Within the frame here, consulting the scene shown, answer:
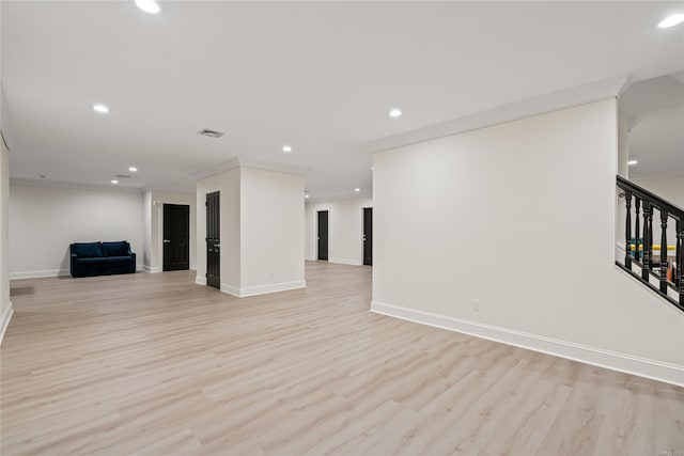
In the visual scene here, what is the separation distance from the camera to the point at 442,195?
4.06 metres

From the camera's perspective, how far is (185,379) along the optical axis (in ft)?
8.68

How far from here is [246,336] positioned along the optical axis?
3717mm

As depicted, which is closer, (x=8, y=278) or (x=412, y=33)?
(x=412, y=33)

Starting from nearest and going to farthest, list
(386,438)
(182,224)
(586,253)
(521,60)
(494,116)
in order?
(386,438), (521,60), (586,253), (494,116), (182,224)

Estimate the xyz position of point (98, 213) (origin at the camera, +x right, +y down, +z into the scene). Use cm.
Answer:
(-731, -45, 962)

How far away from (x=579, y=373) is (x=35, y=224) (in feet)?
39.4

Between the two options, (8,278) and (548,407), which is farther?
(8,278)

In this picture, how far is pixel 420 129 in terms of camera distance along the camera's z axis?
418cm

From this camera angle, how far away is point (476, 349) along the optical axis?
332cm

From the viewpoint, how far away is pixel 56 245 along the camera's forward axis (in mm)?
8930

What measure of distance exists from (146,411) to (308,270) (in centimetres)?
780

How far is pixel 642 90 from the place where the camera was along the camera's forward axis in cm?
329

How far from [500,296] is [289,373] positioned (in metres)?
2.41

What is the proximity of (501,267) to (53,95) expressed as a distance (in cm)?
492

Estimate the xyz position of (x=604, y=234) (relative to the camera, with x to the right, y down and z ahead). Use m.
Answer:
(2.39, 0.06, 2.92)

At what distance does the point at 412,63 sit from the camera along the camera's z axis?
8.43 ft

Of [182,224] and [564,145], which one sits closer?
[564,145]

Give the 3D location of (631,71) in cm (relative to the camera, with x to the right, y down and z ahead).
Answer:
(240, -130, 266)

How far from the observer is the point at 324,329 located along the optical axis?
13.1 feet

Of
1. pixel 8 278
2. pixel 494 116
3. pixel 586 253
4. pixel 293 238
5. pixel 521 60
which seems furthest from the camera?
pixel 293 238

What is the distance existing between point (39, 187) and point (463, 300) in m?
11.1

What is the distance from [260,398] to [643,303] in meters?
3.27
